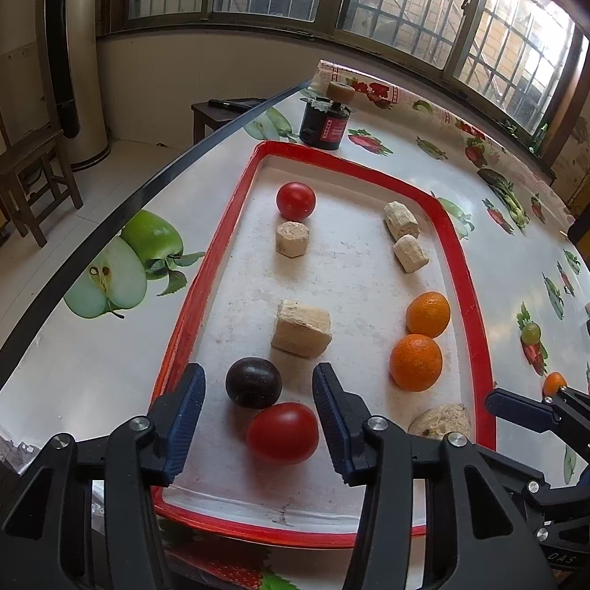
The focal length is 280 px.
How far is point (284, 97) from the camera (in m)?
0.363
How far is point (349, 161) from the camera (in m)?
0.246
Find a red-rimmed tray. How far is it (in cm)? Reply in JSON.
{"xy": [204, 290], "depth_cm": 15.7}
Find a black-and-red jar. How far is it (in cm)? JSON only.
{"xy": [324, 124], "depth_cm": 29.1}
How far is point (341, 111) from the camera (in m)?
0.287
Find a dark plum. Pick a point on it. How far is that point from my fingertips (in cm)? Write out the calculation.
Where the fingertips would meet: pixel (257, 370), depth ≈ 13.1 cm
Dark plum: pixel (253, 382), depth ≈ 12.9 cm
Forward = object depth - fingertip depth = 12.9 - 13.1 = -0.2 cm
Right of the fingertips ≈ -0.2 cm
Down from the fingertips ≈ 0.6 cm
Straight-line distance = √(forward² + right² + down²) = √((-0.2)² + (-0.2)² + 0.6²) = 0.7 cm
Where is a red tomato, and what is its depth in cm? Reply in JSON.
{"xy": [282, 431], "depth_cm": 11.3}
